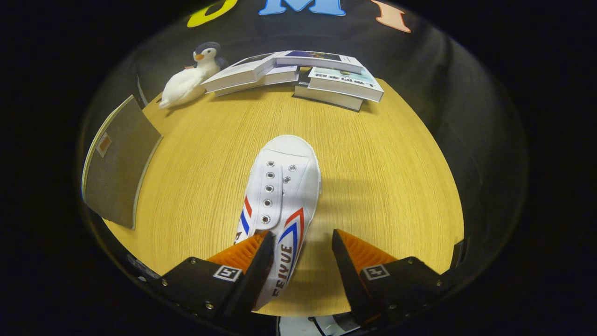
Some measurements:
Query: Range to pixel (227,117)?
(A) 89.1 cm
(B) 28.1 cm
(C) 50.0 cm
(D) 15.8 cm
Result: B
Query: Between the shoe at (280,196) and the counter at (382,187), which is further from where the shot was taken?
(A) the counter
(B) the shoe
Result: A
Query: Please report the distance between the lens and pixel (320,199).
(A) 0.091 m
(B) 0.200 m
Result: B
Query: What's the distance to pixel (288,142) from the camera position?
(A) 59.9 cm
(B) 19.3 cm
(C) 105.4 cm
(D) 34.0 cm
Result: B
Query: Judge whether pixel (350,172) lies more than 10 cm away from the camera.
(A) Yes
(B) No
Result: A
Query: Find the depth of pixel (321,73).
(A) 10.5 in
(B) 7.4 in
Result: A
